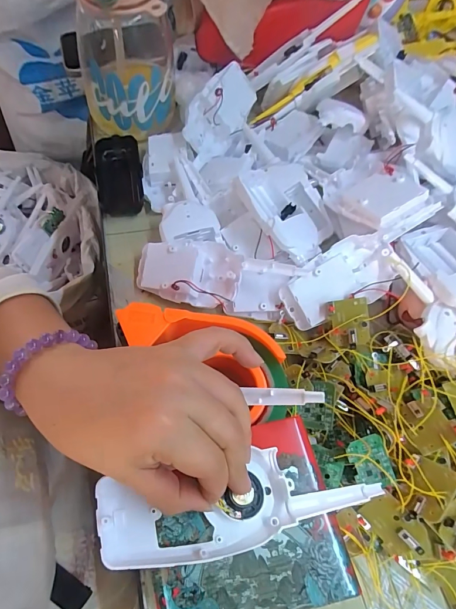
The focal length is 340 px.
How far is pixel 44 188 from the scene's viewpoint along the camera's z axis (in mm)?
612

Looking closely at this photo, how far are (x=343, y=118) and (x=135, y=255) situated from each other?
0.277 metres

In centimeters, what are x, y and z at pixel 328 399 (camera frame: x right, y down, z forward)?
(8.4, 8.9, 30.4)

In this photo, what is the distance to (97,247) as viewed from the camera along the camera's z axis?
0.538 m

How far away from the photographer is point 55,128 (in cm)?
67.6

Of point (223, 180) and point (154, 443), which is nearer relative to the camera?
point (154, 443)

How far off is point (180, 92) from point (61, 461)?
442mm

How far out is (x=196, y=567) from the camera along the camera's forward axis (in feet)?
0.574

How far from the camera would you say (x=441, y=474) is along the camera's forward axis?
0.268m

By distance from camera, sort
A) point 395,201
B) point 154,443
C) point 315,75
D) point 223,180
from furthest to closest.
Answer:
point 315,75
point 223,180
point 395,201
point 154,443

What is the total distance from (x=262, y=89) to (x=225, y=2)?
0.308 feet

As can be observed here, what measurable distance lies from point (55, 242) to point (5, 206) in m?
0.107

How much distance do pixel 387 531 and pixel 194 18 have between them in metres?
0.638

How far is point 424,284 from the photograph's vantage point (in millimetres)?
331

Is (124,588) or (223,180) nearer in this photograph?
(124,588)

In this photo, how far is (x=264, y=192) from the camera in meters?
0.410

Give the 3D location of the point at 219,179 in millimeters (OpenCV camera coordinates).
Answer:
(-16, -132, 421)

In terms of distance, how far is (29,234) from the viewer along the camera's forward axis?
0.540 meters

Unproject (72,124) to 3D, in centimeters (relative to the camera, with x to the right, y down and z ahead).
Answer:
(-29.6, -32.0, 66.8)

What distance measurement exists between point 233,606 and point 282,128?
490 millimetres

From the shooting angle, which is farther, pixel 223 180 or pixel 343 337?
pixel 223 180

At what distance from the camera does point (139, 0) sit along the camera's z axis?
0.376 meters

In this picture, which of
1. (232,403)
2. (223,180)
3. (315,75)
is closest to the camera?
(232,403)
